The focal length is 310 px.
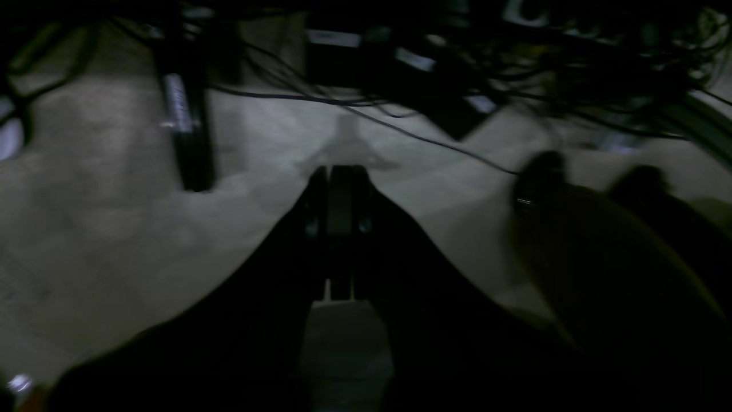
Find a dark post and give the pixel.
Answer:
[186, 131]

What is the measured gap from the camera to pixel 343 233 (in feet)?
0.281
